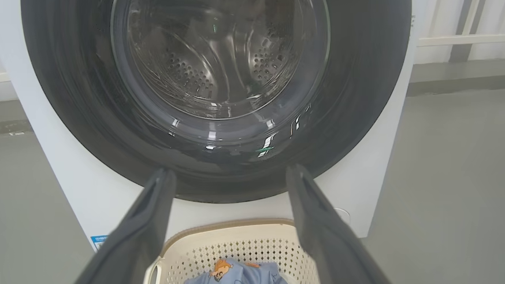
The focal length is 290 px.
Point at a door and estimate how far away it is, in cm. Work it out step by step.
Pixel: (71, 93)
Opposite edges: (32, 62), (401, 62)
Apparent span = 401 − 32 = 369 px
Actual span ≈ 46.2 cm
Depth = focal length × actual span ÷ apparent span = 290 × 46.2 ÷ 369 = 36.3 cm
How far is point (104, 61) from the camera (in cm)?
38.1
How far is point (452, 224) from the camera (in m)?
0.65
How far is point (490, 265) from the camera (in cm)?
55.5
